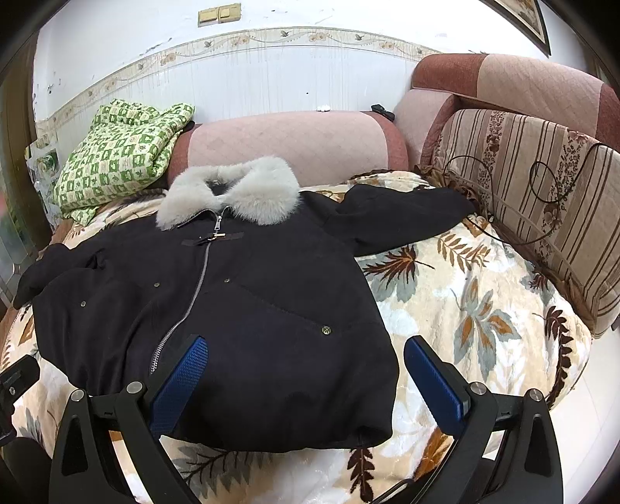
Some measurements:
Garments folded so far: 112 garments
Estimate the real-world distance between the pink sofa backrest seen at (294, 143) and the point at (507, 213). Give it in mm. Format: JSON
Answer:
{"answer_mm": 618}
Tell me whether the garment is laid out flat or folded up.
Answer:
It is laid out mostly flat with its sleeves spread to the sides.
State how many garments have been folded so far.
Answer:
112 garments
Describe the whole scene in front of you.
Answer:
A black jacket with a fluffy pale collar is spread out on a sofa covered with a leaf-patterned cloth. Pink and striped cushioned parts of the sofa and a green and white patterned pillow or cloth bundle sit around it, with a pale wall behind. Two dark gripper arms with blue pads reach in from the bottom of the view.
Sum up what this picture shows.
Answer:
Robot grippers are positioned in front of a black fur-collared jacket lying on a sofa with a leaf-print cover.
